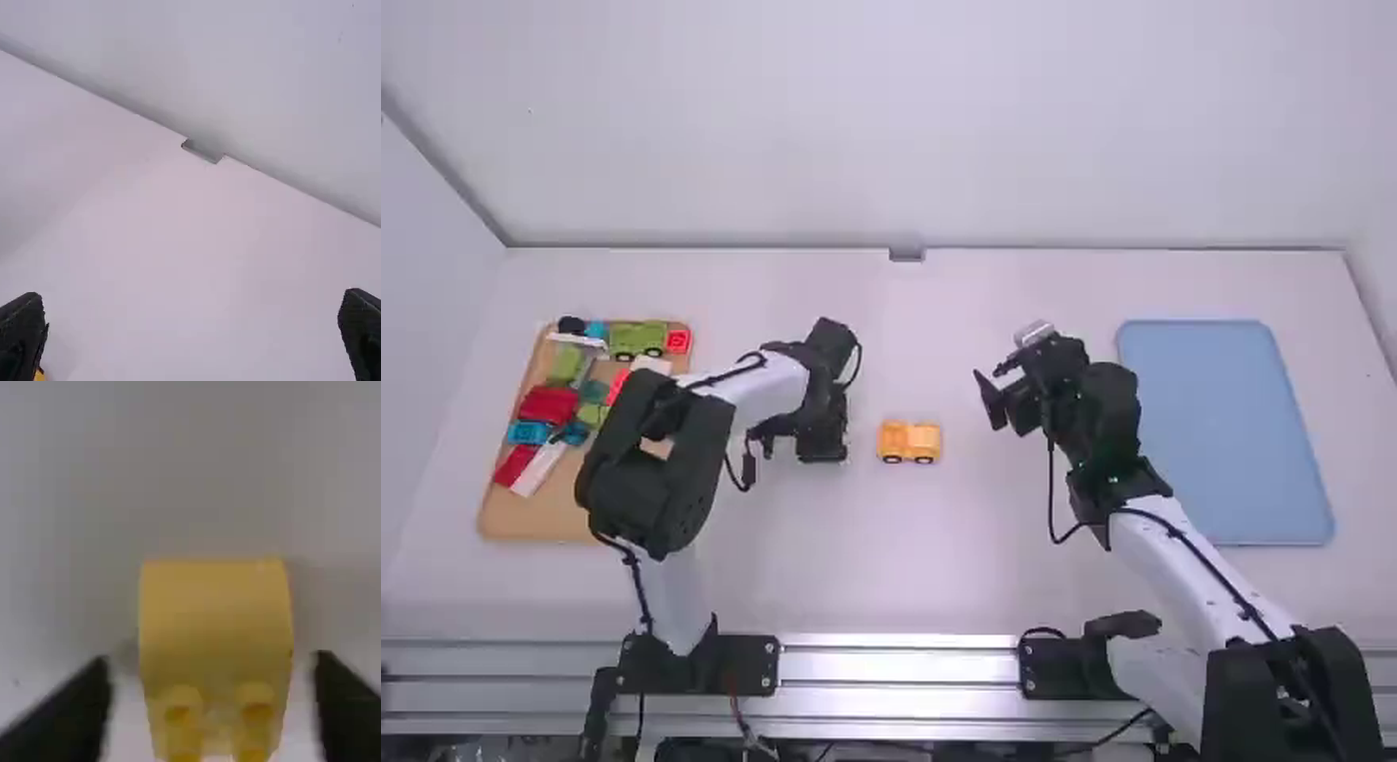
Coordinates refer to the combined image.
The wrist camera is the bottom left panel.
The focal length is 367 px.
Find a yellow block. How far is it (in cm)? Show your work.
Location: (215, 625)
Edges: (139, 659), (293, 659)
Size in pixels = 293 − 139 = 154 px
True size ≈ 3.2 cm
Depth = focal length × true size / size in pixels = 367 × 3.2 / 154 = 7.6 cm
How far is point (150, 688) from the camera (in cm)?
7.6
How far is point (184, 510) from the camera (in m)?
0.08
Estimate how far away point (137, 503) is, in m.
0.08
